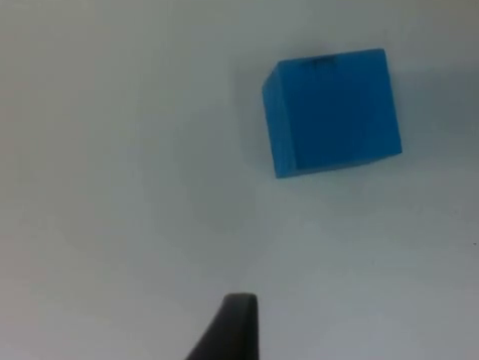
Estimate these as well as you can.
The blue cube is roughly 64 millimetres across.
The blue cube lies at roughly 272 millimetres from the camera.
